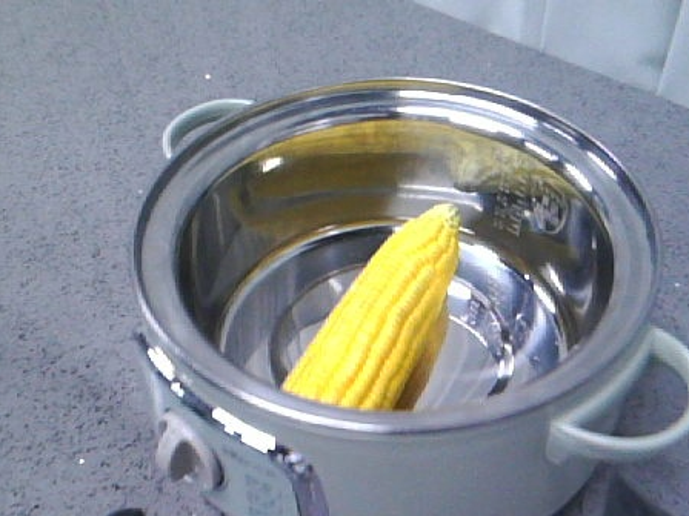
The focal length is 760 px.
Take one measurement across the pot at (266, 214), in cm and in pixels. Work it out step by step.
Actual size ~ 21.7 cm
Edges: (145, 356), (654, 289)
Size in the image = sqrt((654 - 145)**2 + (356 - 289)**2) = 513 px
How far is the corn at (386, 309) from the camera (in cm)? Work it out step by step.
Actual size ~ 4.9 cm
Edges: (350, 285), (431, 340)
Size in the image = sqrt((431 - 350)**2 + (340 - 285)**2) = 98 px
Distance from the camera = focal length * actual size / size in the image = 760 * 4.9 / 98 = 38.0 cm
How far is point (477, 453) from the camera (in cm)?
28.7
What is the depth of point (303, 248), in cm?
45.5
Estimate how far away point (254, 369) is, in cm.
42.1
